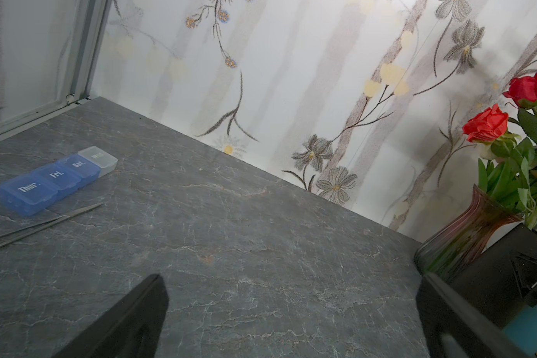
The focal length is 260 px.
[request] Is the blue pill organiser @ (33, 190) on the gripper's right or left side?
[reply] I'm going with left.
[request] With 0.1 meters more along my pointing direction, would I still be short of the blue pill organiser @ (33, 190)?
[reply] Yes.
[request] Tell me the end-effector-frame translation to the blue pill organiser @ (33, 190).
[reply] Move 0.258 meters to the left, 0.072 meters down and 0.150 meters forward.
